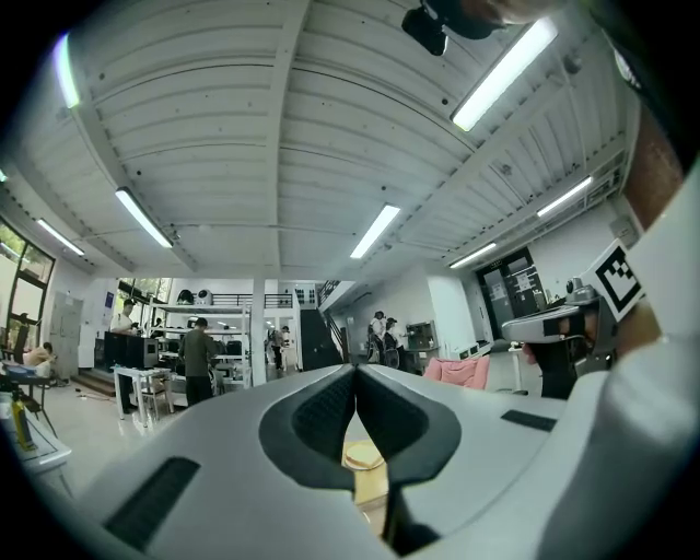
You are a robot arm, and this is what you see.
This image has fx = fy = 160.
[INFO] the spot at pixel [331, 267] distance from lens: 3.99 m
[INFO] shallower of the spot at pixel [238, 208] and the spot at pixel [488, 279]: The spot at pixel [238, 208]
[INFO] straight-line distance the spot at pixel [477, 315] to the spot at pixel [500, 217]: 2.83 m
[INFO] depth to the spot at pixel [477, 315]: 4.06 m
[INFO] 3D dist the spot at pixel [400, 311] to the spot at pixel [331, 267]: 2.13 m
